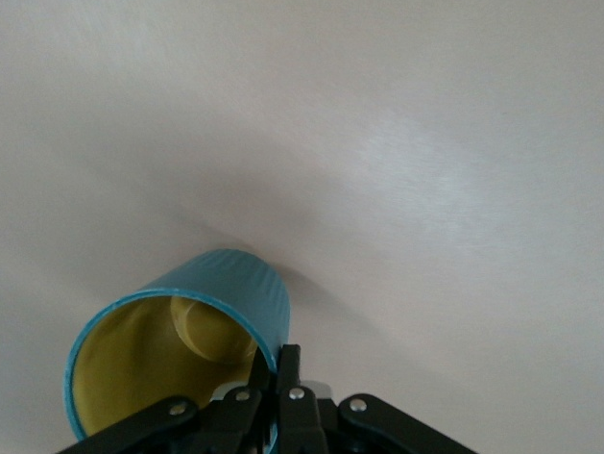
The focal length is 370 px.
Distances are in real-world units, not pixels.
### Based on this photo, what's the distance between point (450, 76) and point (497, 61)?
3cm.

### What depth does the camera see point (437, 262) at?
24cm.

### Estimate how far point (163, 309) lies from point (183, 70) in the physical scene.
15cm.

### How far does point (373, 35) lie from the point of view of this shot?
23cm.

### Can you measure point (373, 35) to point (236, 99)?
9cm.

